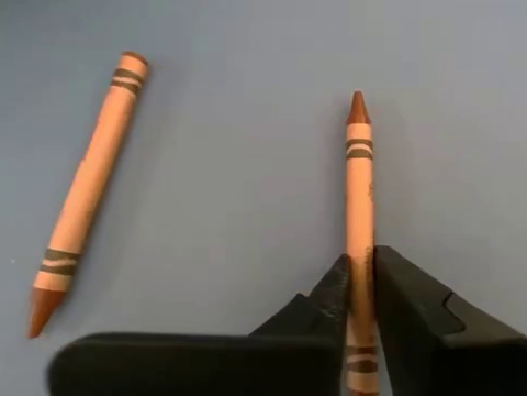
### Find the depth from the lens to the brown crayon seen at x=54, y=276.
10.0 centimetres

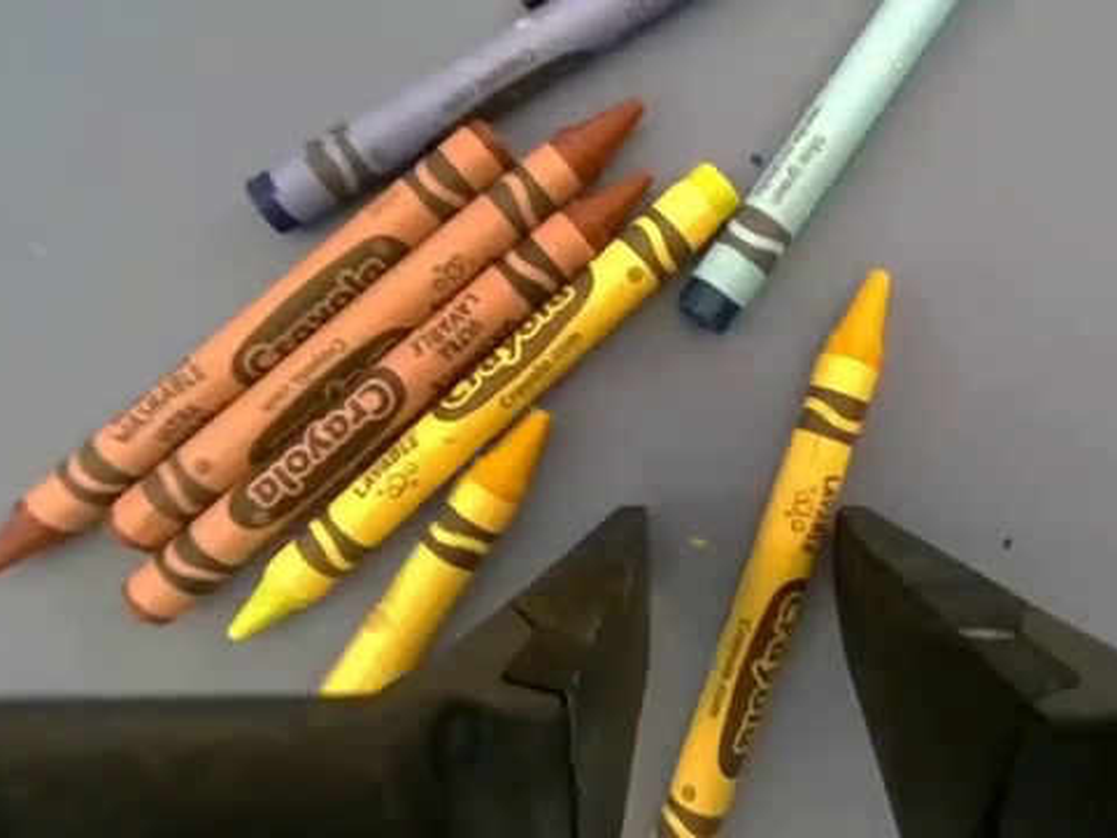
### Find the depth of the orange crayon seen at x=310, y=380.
10.1 centimetres

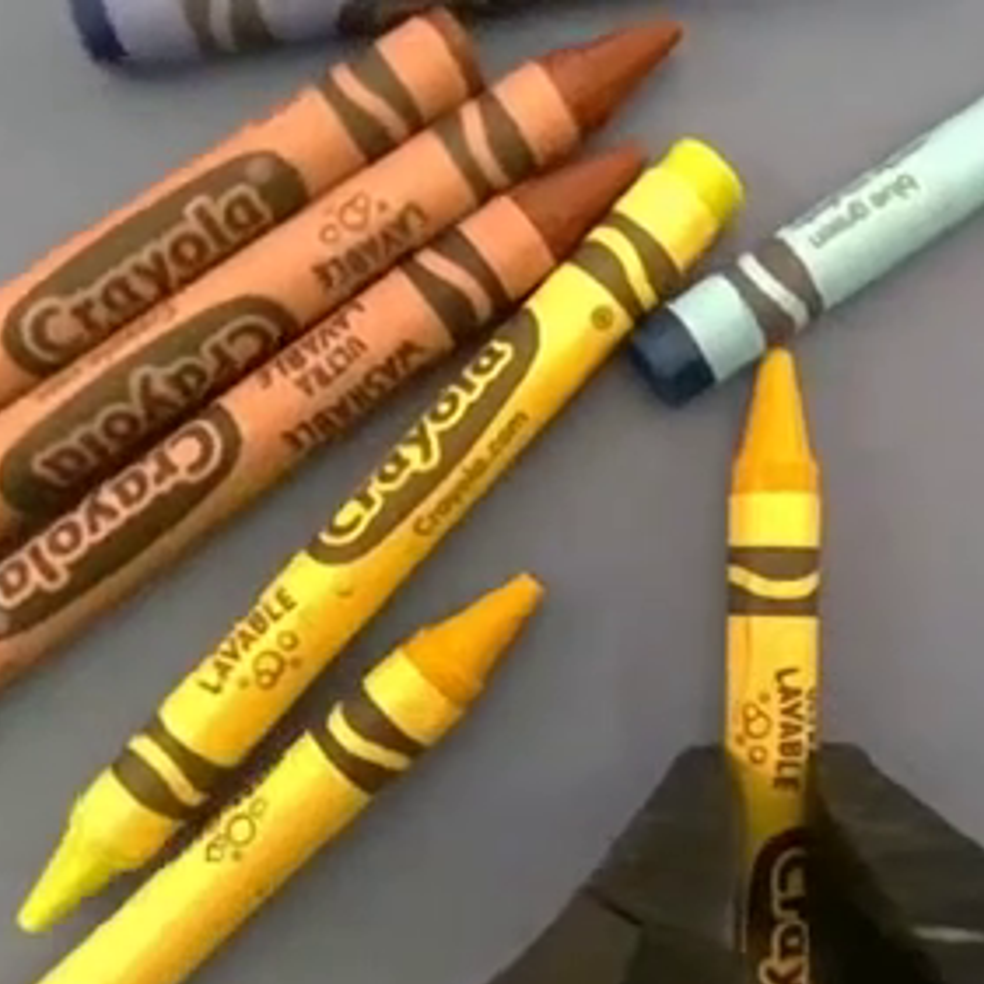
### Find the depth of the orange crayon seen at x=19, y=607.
9.8 centimetres

